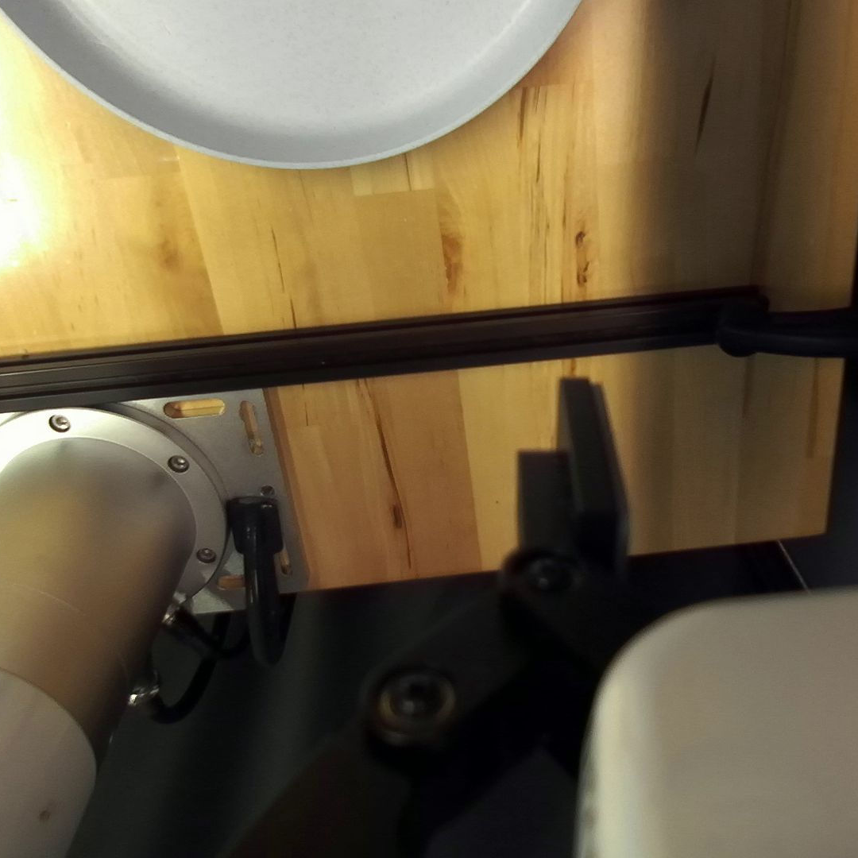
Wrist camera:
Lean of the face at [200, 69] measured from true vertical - 83 deg
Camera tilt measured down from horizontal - 62 deg
